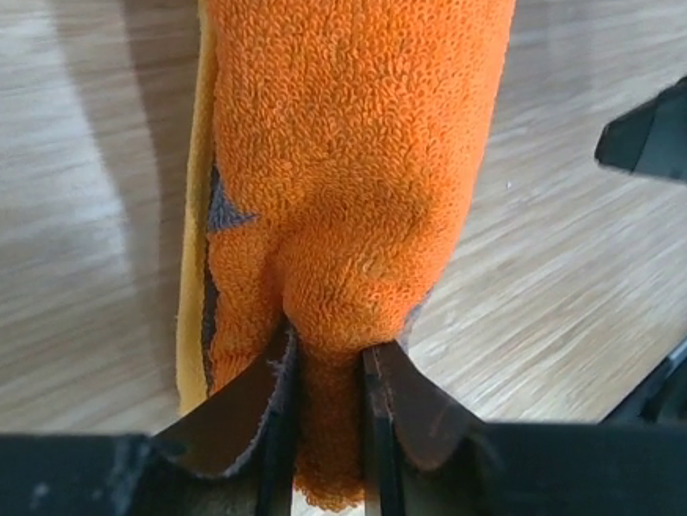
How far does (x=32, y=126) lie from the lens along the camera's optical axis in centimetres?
12.3

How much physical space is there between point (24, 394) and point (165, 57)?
0.080 m

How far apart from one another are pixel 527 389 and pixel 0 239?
0.219 metres

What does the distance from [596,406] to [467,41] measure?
26.4 cm

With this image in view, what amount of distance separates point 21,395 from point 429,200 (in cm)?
9.4

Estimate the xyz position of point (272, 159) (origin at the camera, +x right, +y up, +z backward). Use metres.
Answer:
(-0.013, 0.018, -0.116)

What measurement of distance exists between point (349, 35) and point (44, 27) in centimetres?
6.3

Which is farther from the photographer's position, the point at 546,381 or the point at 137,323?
the point at 546,381

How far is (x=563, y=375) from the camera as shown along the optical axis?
0.291 m

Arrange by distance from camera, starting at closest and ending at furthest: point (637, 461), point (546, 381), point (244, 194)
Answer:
point (637, 461), point (244, 194), point (546, 381)

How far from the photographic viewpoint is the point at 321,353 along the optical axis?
4.76 inches

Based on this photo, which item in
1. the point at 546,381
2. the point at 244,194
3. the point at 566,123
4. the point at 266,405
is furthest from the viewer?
the point at 546,381

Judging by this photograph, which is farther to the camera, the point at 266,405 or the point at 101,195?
the point at 101,195

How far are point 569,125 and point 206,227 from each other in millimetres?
182

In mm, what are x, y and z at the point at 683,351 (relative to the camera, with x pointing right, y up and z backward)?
(217, -60, -390)

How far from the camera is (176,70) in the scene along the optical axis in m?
0.142

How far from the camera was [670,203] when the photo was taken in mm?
345

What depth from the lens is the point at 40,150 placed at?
125 millimetres

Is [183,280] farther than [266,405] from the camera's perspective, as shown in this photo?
Yes

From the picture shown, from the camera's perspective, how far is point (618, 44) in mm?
278

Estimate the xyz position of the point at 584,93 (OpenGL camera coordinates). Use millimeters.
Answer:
(103, 71, -264)

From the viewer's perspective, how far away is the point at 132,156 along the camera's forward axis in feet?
0.452

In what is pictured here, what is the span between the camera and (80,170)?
131 millimetres
